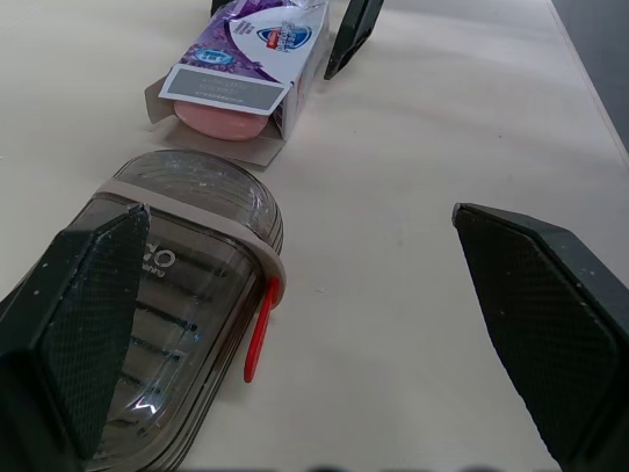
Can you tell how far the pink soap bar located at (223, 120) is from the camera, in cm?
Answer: 22.7 centimetres
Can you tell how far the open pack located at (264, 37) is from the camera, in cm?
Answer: 25.5 centimetres
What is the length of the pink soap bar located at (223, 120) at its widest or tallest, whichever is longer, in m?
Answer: 0.042 metres
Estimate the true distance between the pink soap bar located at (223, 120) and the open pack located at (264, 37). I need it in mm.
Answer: 61 millimetres
